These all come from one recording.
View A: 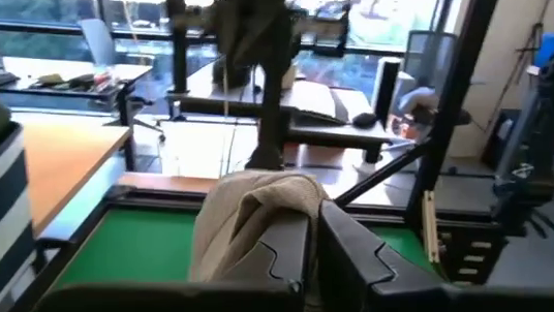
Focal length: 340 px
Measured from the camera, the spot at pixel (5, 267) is 0.50 m away.
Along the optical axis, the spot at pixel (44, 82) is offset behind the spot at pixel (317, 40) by 1.62 m.
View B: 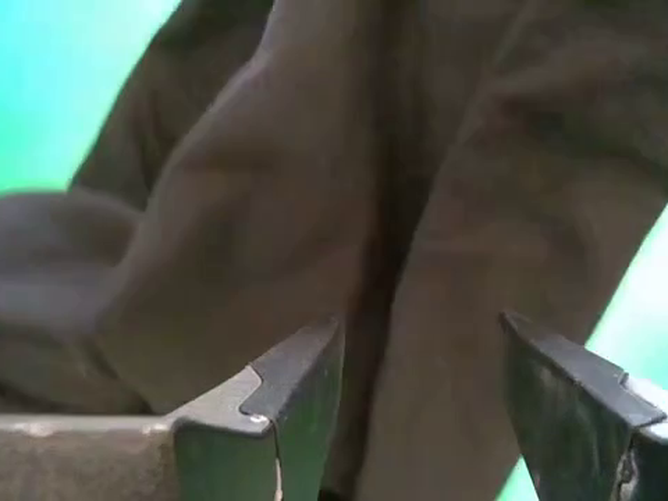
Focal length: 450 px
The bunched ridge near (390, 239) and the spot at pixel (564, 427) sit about 0.08 m from each other.
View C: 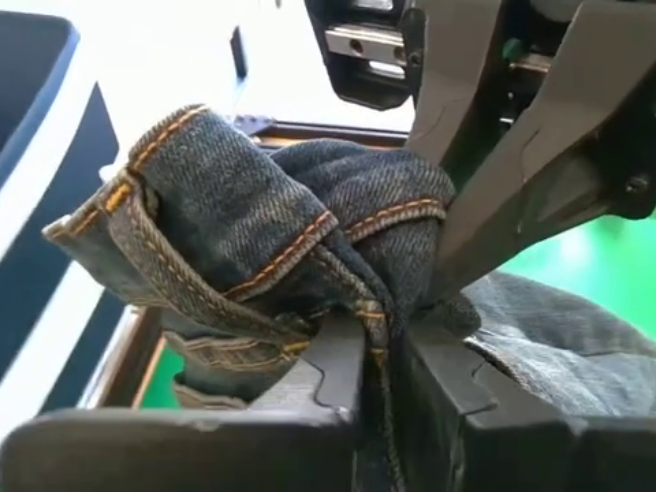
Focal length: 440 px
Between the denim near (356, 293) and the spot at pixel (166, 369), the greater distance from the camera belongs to the spot at pixel (166, 369).
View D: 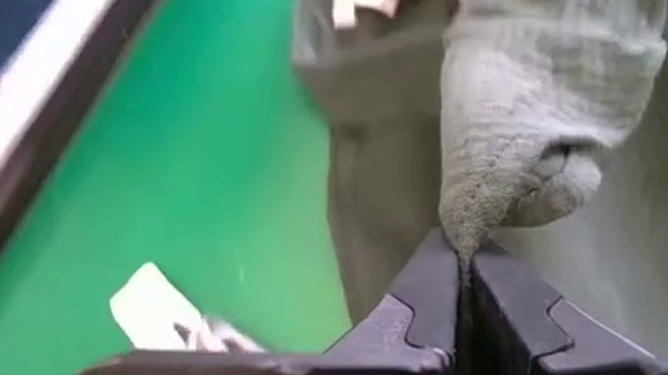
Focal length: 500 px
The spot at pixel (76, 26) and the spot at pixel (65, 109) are 0.06 m apart.
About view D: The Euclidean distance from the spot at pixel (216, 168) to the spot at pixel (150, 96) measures 0.08 m.
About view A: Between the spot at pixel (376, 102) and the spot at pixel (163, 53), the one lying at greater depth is the spot at pixel (163, 53).
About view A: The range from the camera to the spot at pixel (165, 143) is 2.98 m.
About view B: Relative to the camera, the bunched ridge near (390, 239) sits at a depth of 0.14 m.
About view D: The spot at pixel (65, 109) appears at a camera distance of 0.37 m.
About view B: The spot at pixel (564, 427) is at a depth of 0.07 m.
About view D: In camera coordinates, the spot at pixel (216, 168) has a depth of 0.34 m.
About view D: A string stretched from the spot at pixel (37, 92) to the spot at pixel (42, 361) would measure 0.18 m.
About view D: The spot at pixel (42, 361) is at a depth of 0.31 m.
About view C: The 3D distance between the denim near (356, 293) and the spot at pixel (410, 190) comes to 0.03 m.
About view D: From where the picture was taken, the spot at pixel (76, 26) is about 0.38 m away.
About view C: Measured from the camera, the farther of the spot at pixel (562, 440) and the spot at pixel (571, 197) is the spot at pixel (571, 197).
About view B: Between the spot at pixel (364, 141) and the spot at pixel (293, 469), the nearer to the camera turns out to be the spot at pixel (293, 469).
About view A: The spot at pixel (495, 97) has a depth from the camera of 2.84 m.
